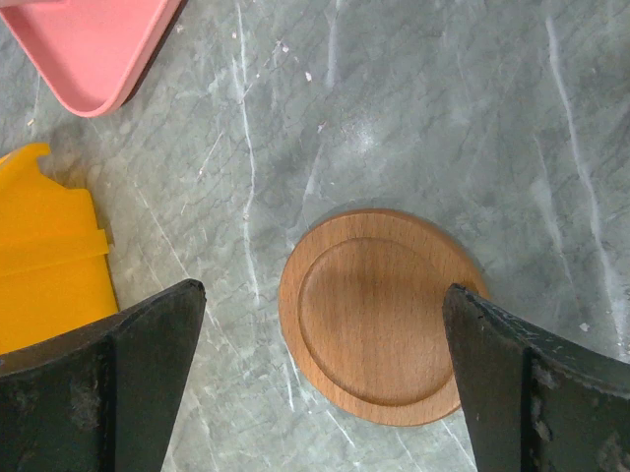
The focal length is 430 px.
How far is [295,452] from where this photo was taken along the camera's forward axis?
0.21 meters

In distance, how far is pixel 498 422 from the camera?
0.311 feet

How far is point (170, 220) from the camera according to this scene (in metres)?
0.23

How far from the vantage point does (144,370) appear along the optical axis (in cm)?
10.8

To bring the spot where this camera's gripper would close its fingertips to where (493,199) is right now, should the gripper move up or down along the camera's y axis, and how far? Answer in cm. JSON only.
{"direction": "up", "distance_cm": 3.1}

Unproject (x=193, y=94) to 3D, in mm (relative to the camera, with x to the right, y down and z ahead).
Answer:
(-57, -67, 204)

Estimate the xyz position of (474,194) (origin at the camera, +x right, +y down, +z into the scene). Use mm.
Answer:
(56, -15, 147)

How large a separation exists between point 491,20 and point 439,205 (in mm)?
63

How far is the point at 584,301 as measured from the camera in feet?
0.44

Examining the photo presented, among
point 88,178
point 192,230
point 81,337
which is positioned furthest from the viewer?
point 88,178

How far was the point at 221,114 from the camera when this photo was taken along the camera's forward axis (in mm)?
197

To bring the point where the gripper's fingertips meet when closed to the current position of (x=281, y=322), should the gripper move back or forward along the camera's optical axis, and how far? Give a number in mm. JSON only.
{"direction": "forward", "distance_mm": 40}

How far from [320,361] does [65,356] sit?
0.12m

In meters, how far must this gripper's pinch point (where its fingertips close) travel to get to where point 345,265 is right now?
0.02

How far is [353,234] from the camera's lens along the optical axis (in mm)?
164

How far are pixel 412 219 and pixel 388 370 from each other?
2.41 inches

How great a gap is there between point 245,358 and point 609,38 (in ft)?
0.65

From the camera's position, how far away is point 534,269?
0.462ft

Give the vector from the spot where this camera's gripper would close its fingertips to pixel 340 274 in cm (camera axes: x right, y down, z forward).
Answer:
(0.8, -0.3, 2.2)

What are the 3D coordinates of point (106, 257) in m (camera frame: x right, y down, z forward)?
(-0.124, 0.013, 0.260)

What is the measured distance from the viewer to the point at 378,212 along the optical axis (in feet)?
0.52

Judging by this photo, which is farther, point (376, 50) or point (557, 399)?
point (376, 50)

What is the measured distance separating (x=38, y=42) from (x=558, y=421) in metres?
0.30

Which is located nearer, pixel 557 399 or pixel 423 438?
pixel 557 399

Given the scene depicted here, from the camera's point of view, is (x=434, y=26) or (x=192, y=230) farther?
(x=192, y=230)

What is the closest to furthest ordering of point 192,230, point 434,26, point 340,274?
point 434,26, point 340,274, point 192,230
